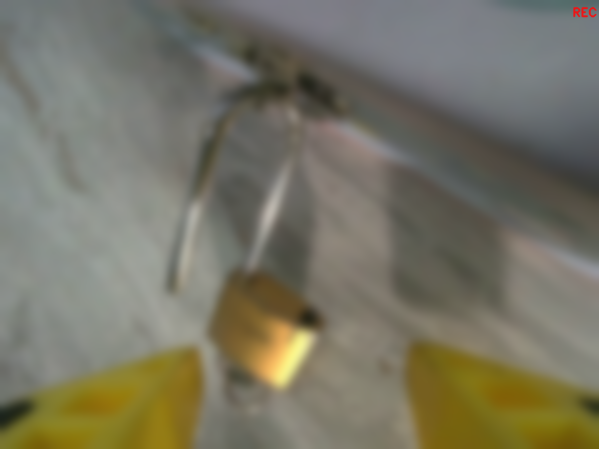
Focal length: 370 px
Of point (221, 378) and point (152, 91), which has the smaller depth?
Point (221, 378) is the nearer one.

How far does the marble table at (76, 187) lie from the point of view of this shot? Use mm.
I'd estimate 161mm.

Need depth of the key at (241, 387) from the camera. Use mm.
Roughly 122mm.

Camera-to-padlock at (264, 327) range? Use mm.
Depth: 99mm.

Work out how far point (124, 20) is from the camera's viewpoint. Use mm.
Maybe 156mm.

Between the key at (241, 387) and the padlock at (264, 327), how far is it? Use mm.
Somewhere around 37mm.

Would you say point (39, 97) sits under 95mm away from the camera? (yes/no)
No.

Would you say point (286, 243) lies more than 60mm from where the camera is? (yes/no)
Yes.

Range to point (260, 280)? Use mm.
Looks like 107mm.

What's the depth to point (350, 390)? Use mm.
Maybe 109mm.

